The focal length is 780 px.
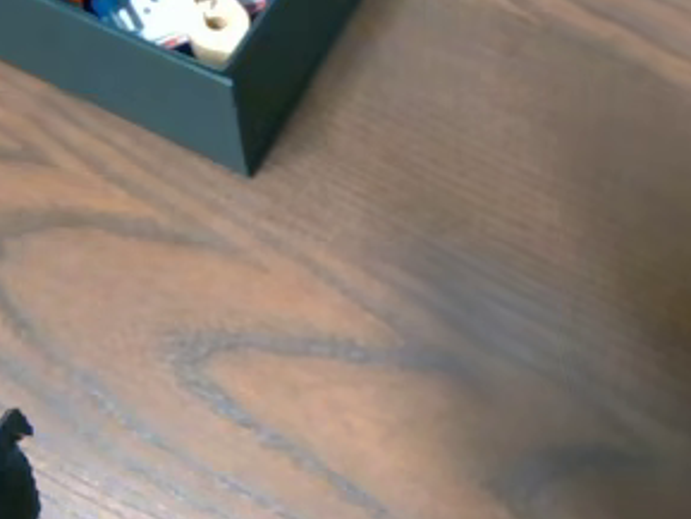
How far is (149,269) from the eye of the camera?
1.073 feet

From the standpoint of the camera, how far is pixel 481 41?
0.374 meters

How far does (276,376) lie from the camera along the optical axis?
314 mm

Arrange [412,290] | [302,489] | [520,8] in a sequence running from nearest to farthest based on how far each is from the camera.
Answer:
[302,489] < [412,290] < [520,8]

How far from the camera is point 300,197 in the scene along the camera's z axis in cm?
34.1

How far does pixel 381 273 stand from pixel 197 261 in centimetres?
7.7

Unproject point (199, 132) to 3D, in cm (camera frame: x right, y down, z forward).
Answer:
(-5.9, -5.2, 31.9)

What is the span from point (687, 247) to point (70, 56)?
275mm

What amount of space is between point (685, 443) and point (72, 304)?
0.831 feet

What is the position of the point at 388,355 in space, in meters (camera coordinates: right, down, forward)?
(0.018, 0.039, 0.319)

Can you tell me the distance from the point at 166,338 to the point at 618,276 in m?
0.193

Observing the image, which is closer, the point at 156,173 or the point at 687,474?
the point at 687,474

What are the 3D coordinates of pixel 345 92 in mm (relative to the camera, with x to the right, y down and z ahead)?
(0, -79, 361)

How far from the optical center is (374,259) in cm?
33.2

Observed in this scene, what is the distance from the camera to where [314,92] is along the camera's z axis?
0.360m

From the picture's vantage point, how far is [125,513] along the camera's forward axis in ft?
0.968

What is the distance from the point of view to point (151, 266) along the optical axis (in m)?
0.328

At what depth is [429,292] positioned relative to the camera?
0.328 meters

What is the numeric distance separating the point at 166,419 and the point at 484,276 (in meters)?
0.141

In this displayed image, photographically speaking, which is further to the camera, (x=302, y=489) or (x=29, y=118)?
(x=29, y=118)

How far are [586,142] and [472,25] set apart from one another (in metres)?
0.082

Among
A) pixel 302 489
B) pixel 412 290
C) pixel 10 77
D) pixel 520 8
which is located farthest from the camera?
pixel 520 8

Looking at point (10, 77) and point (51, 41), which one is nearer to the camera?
point (51, 41)
